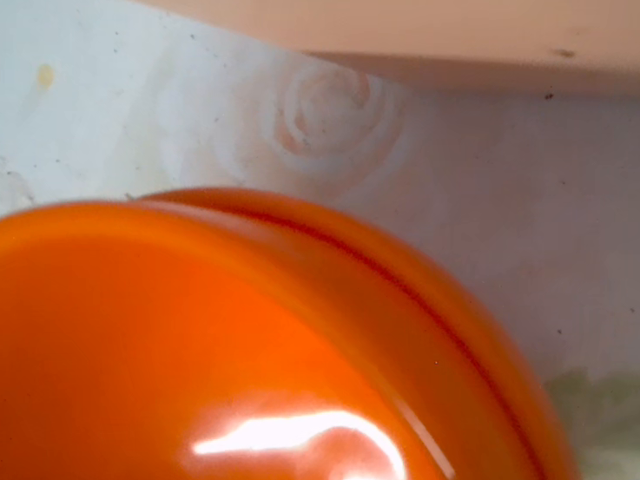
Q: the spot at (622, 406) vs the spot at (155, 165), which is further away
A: The spot at (155, 165)
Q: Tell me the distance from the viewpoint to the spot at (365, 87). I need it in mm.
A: 144 mm
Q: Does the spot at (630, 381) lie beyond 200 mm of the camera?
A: No
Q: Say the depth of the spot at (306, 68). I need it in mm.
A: 152 mm
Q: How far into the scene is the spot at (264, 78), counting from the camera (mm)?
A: 159 mm
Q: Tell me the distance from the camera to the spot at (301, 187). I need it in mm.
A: 156 mm
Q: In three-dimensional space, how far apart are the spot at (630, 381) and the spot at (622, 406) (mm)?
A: 6 mm
